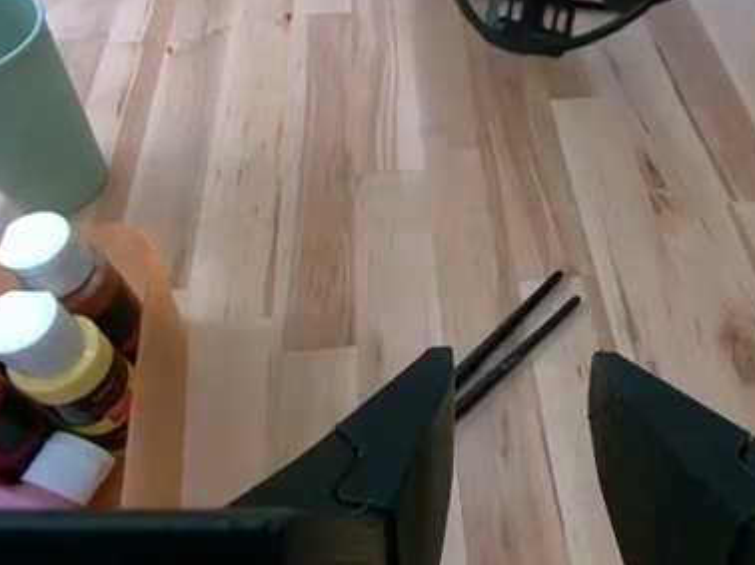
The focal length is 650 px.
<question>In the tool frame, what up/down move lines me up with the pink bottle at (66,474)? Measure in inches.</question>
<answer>4.1 down</answer>
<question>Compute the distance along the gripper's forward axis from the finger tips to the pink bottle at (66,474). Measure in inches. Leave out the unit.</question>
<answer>4.6</answer>
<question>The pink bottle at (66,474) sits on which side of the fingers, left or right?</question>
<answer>left</answer>
